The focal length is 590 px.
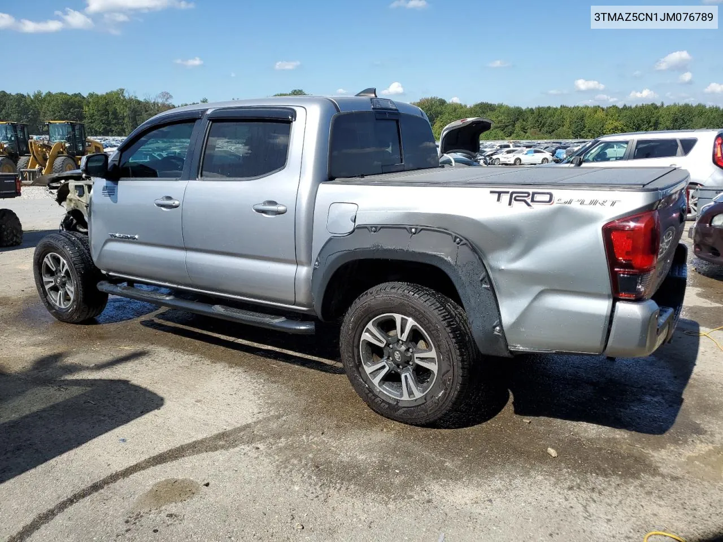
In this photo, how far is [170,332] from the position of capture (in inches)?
211

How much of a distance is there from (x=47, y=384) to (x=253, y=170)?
2104 millimetres

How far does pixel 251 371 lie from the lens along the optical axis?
441 centimetres

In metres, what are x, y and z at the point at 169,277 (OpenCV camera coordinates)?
(-1.47, 0.05, 4.55)

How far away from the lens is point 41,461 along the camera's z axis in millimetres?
3184

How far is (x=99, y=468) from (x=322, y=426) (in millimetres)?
1225

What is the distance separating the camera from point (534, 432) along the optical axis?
11.4 ft

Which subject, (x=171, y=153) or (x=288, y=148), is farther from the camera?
(x=171, y=153)

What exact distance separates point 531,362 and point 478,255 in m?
1.82

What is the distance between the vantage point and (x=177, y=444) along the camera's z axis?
334 cm

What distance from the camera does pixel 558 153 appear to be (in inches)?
1593

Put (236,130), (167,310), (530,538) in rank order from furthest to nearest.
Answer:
(167,310), (236,130), (530,538)

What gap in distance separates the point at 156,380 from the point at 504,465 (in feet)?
8.22

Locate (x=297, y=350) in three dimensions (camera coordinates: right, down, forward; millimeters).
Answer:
(-514, 647, 4812)

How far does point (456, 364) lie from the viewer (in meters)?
3.23

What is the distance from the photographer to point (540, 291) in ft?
9.77

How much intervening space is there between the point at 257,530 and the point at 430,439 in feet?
3.83

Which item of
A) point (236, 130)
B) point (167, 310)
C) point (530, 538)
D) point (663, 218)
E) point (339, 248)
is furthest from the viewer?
point (167, 310)

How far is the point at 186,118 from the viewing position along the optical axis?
446 cm

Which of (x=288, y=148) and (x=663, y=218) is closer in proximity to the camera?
(x=663, y=218)

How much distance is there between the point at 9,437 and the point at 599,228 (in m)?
3.43

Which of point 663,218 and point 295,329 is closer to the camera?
point 663,218

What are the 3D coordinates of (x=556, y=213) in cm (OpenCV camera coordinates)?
(94, -28, 287)
